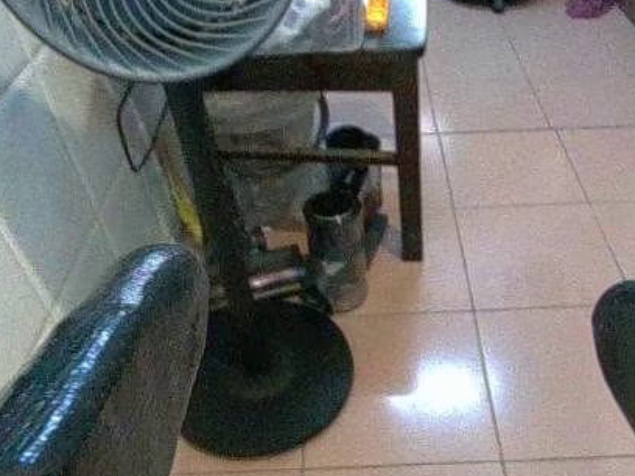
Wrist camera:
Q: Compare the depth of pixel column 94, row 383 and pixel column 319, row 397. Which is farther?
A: pixel column 319, row 397
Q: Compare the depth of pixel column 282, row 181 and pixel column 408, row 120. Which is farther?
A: pixel column 282, row 181
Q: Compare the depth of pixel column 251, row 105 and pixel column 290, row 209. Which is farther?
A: pixel column 290, row 209
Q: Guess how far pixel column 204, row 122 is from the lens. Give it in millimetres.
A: about 721 millimeters
